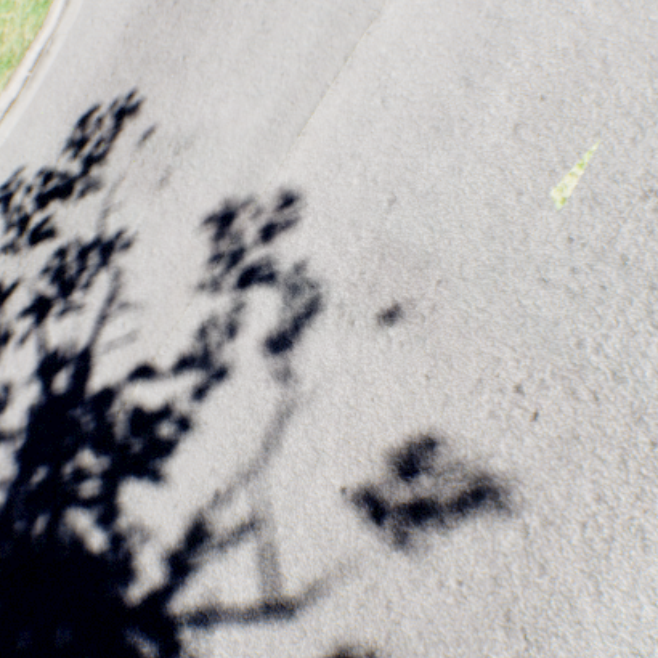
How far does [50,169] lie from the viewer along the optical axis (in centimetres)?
526

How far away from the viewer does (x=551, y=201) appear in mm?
3115

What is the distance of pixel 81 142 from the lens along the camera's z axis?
17.0 feet

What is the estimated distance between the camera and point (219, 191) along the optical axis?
4170mm

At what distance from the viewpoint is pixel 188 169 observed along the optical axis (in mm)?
4388

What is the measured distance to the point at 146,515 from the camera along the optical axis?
3.62m

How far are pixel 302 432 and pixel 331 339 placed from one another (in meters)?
0.62

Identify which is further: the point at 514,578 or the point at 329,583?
the point at 329,583

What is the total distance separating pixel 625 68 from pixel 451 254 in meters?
1.53

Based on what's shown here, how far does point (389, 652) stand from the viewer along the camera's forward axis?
2860 mm

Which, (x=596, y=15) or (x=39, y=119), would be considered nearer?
(x=596, y=15)

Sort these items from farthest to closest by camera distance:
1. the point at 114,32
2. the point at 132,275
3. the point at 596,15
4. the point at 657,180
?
the point at 114,32 → the point at 132,275 → the point at 596,15 → the point at 657,180

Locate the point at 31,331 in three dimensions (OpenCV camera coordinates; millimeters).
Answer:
(-2807, 11, 4637)

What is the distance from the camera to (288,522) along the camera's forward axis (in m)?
3.23

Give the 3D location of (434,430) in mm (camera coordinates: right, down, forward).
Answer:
(583, 559, 3045)

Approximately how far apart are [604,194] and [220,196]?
274 cm

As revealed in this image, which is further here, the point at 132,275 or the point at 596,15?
the point at 132,275

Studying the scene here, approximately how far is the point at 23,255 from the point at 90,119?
1.64 m

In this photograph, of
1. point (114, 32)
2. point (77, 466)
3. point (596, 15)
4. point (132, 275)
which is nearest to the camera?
point (596, 15)

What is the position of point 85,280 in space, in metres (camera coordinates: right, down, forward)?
(-2.24, -0.46, 4.53)

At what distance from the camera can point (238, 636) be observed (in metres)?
3.17

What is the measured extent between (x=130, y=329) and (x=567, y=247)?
3234 millimetres

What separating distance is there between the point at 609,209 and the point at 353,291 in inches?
60.9
